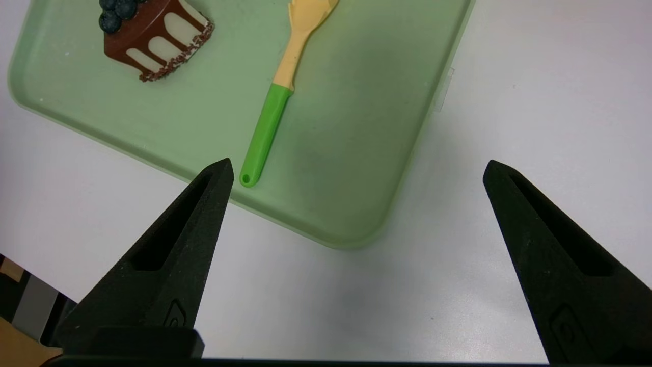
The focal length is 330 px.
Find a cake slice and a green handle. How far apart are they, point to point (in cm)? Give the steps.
Cake slice: pixel (157, 31), depth ≈ 23.7 cm
Green handle: pixel (279, 93), depth ≈ 23.5 cm
Offset in the image plane ≈ 10.0 cm
Depth offset = 23.7 - 23.5 = 0.2 cm
Distance = sqrt(offset in the image plane^2 + depth offset^2) = sqrt(10.0^2 + 0.2^2) = 10.0 cm
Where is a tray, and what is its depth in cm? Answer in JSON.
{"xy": [177, 120], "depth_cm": 27.1}
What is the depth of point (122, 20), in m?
0.234
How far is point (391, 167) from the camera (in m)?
0.224
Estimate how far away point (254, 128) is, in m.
0.253
